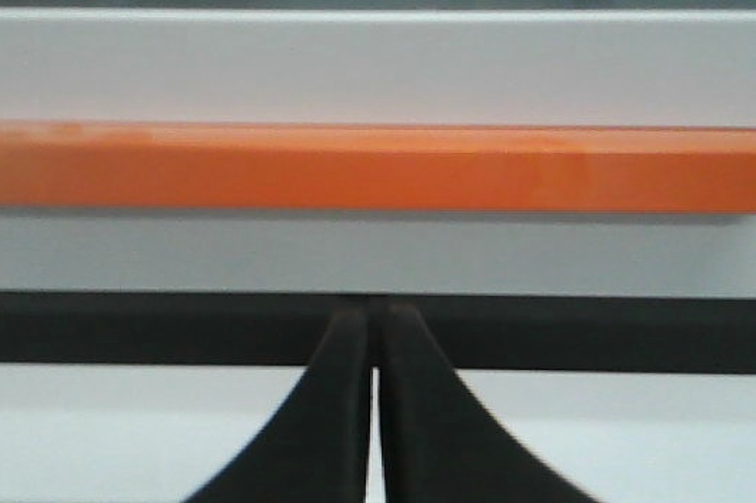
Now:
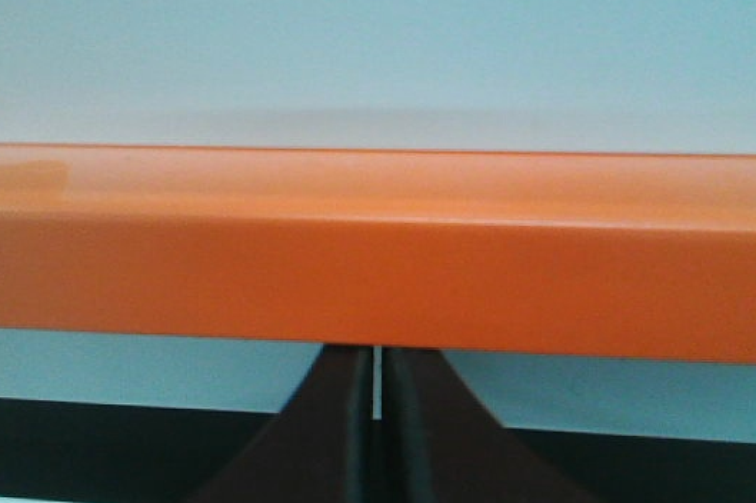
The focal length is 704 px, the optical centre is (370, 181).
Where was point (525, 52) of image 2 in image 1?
[359, 73]
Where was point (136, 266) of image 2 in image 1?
[182, 161]
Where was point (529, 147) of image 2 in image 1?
[365, 119]
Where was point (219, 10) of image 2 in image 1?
[220, 52]
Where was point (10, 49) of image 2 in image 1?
[113, 70]
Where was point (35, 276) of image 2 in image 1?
[132, 168]
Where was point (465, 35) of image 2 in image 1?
[333, 64]
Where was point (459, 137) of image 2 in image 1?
[332, 114]
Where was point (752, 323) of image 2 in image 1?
[448, 179]
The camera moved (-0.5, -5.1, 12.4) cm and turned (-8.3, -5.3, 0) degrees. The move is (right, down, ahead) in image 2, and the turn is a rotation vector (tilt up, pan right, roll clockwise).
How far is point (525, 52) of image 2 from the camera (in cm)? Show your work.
Same point in image 1: (359, 73)
Lens distortion: small
Without the rotation = (359, 73) rotated by (8.3, 5.3, 0) degrees = (425, -35)
Shift in x = 425 - 525 = -100 px
Pixels from centre = 425 - 370 = 55 px
Depth = (focal length * move right - pixels from centre * move ahead) / shift = (704 * (-0.5) - 55 * 12.4) / (-100) = (-352 - 682) / (-100) = -1034 / (-100) = 10.3 cm
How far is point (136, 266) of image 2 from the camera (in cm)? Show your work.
Same point in image 1: (182, 161)
Lens distortion: small
Without the rotation = (182, 161) rotated by (8.3, 5.3, 0) degrees = (248, 59)
Shift in y = 59 - 266 = -207 px
Pixels from centre = 59 - 181 = -122 px
Depth = (focal length * move down - pixels from centre * move ahead) / shift = (704 * (-5.1) - (-122) * 12.4) / (-207) = (-3590.4 - (-1512.8)) / (-207) = -2077.6 / (-207) = 10.0 cm
